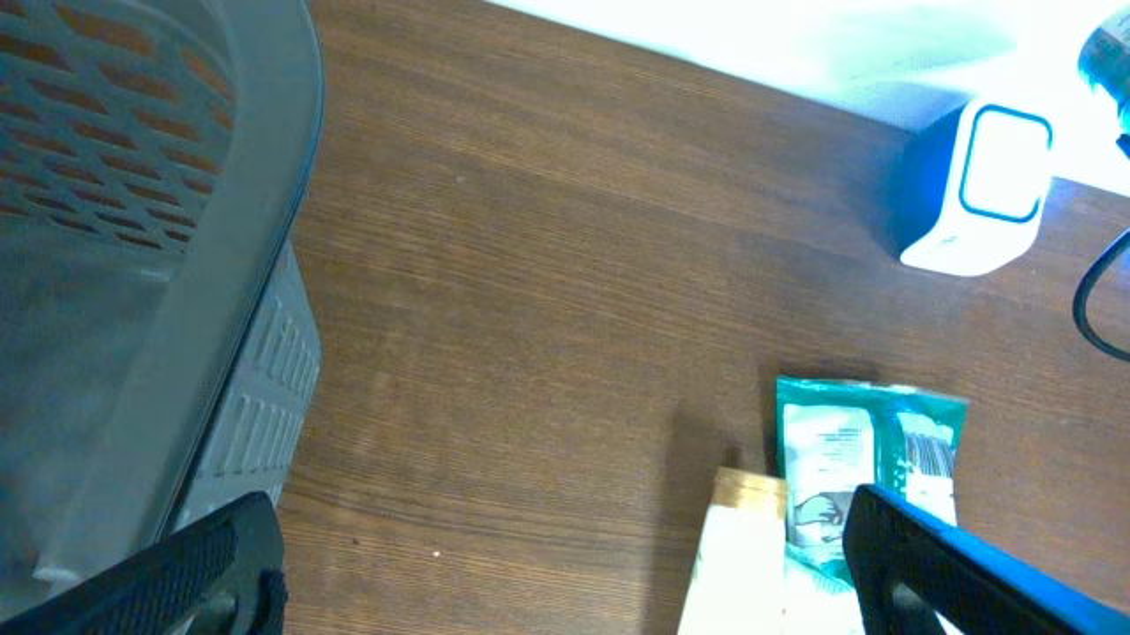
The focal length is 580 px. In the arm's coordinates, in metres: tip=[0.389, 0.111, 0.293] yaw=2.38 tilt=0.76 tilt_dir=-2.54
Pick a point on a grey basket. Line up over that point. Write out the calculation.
Grey basket: pixel (163, 89)
Spot straight below the gripper: (479, 495)
Error right in the image ~ -0.130 m
Error up in the image ~ 0.142 m
Image right, in the arm's axes = (cos(yaw), sin(yaw)) = (cos(2.38), sin(2.38)) = (-0.724, 0.690)
Image up, in the arm's axes = (-sin(yaw), cos(yaw)) = (-0.690, -0.724)
Move = error right * image right + error up * image up = -0.130 * (-0.724, 0.690) + 0.142 * (-0.690, -0.724) = (-0.004, -0.193) m
New position = tip + move = (0.389, 0.111) + (-0.004, -0.193) = (0.385, -0.082) m
Distance to move = sqrt((-0.004)**2 + (-0.193)**2) = 0.193 m
Already lined up (within 0.02 m)? 0.193 >= 0.02, so no
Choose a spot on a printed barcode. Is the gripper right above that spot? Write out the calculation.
Printed barcode: pixel (927, 450)
Spot straight below the gripper: (479, 495)
Error right in the image ~ 0.313 m
Error up in the image ~ 0.031 m
Image right, in the arm's axes = (cos(yaw), sin(yaw)) = (cos(2.38), sin(2.38)) = (-0.724, 0.690)
Image up, in the arm's axes = (-sin(yaw), cos(yaw)) = (-0.690, -0.724)
Move = error right * image right + error up * image up = 0.313 * (-0.724, 0.690) + 0.031 * (-0.690, -0.724) = (-0.248, 0.194) m
New position = tip + move = (0.389, 0.111) + (-0.248, 0.194) = (0.141, 0.305) m
Distance to move = sqrt((-0.248)**2 + 0.194**2) = 0.315 m
Lined up (within 0.02 m)? 0.315 >= 0.02, so no
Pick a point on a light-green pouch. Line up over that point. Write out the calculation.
Light-green pouch: pixel (866, 433)
Spot straight below the gripper: (479, 495)
Error right in the image ~ 0.273 m
Error up in the image ~ 0.044 m
Image right, in the arm's axes = (cos(yaw), sin(yaw)) = (cos(2.38), sin(2.38)) = (-0.724, 0.690)
Image up, in the arm's axes = (-sin(yaw), cos(yaw)) = (-0.690, -0.724)
Move = error right * image right + error up * image up = 0.273 * (-0.724, 0.690) + 0.044 * (-0.690, -0.724) = (-0.228, 0.157) m
New position = tip + move = (0.389, 0.111) + (-0.228, 0.157) = (0.161, 0.268) m
Distance to move = sqrt((-0.228)**2 + 0.157**2) = 0.277 m
Already lined up (within 0.02 m)? 0.277 >= 0.02, so no
